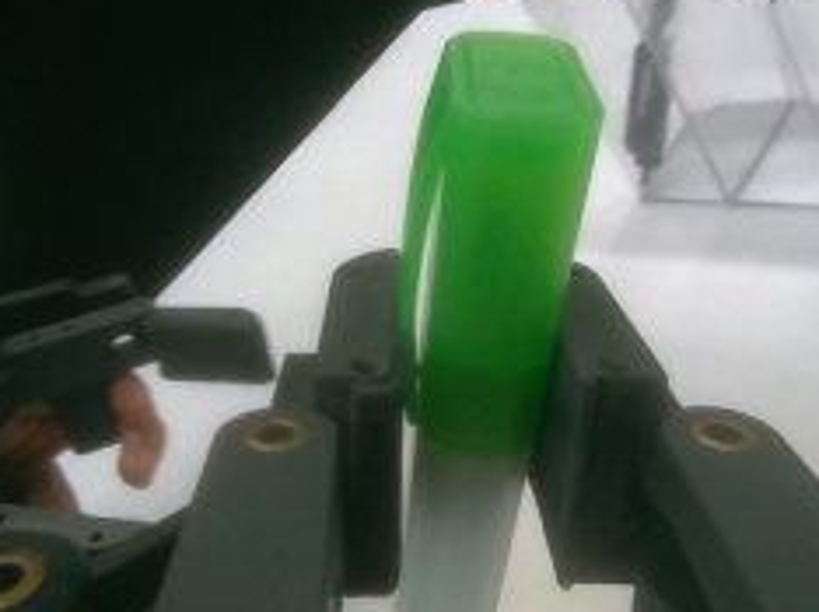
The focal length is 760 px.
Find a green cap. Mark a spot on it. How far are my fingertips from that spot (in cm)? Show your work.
Where the fingertips would meet: pixel (451, 303), depth ≈ 11.2 cm
Green cap: pixel (512, 113), depth ≈ 7.2 cm
Ahead = object depth − fingertip depth = 7.2 − 11.2 = -4.0 cm
Right of the fingertips ≈ 0.3 cm
Down from the fingertips ≈ -2.0 cm
Straight-line distance = √(ahead² + right² + down²) = √((-4.0)² + 0.3² + (-2.0)²) = 4.5 cm
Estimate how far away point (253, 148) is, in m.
1.365
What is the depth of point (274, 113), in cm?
138.2
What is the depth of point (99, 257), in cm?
122.7
